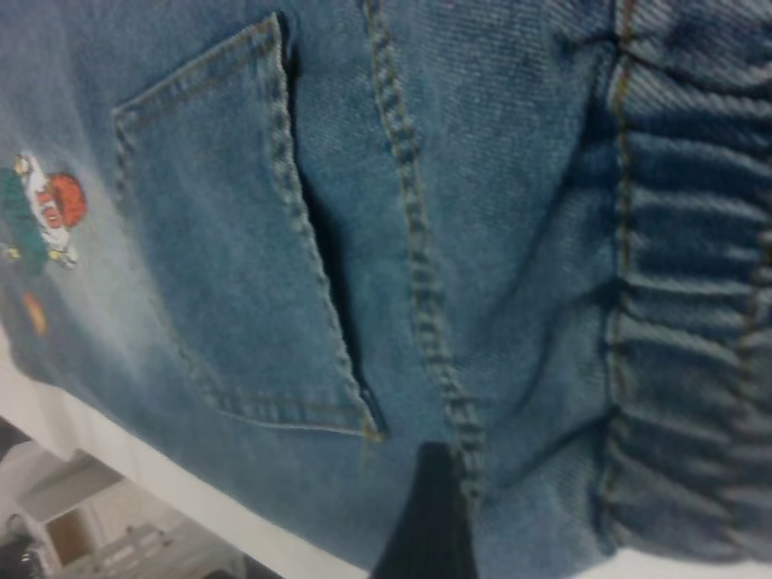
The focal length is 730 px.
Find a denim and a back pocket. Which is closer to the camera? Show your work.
Denim: at (376, 229), depth ≈ 18.1 cm
Back pocket: at (212, 208), depth ≈ 23.9 cm
Comparison: 18.1 < 23.9
Closer: denim
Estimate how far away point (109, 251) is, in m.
0.323
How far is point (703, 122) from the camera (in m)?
0.111
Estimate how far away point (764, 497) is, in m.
0.108
